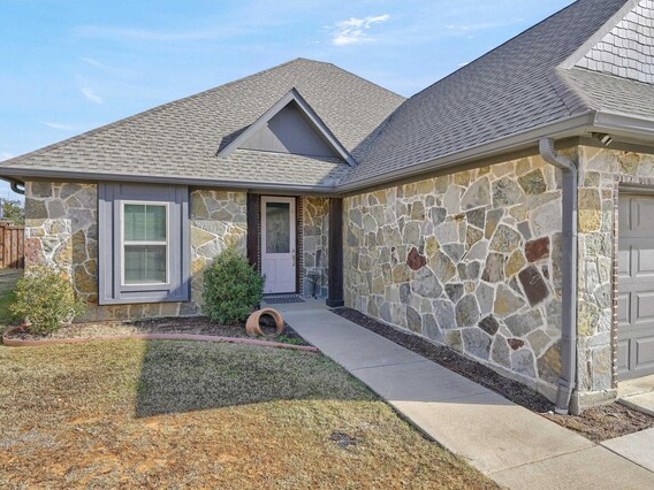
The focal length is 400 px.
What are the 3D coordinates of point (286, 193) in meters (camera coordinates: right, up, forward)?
(-0.91, 1.14, 8.95)

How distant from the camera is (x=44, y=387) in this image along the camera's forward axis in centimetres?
459

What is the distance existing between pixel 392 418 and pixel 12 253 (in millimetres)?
19683

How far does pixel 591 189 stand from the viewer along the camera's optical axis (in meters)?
4.18

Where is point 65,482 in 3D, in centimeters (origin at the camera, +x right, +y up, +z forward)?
(-184, -167, 284)

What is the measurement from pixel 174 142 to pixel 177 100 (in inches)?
75.3

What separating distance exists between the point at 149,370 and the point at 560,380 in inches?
187

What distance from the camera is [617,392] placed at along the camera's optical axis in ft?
14.5

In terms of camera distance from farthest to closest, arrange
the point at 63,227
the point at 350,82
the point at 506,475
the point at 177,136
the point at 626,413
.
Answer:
the point at 350,82
the point at 177,136
the point at 63,227
the point at 626,413
the point at 506,475

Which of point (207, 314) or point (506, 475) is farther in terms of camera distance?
point (207, 314)

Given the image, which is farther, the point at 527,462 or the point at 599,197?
the point at 599,197

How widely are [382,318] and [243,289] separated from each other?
9.06ft

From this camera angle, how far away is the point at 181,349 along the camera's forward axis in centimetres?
602

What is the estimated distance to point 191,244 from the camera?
8040 millimetres

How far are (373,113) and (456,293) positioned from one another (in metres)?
7.80

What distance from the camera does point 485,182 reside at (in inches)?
209

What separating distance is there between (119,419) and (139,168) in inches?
201

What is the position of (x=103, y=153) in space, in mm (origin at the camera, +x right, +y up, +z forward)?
(-4275, 1749, 7713)

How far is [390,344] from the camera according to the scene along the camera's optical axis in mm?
6525

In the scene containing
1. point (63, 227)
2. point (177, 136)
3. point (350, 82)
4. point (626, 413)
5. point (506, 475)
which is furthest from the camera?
point (350, 82)

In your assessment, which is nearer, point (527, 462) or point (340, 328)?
point (527, 462)

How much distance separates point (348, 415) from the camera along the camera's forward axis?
3964 millimetres

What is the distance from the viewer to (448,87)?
31.8 feet
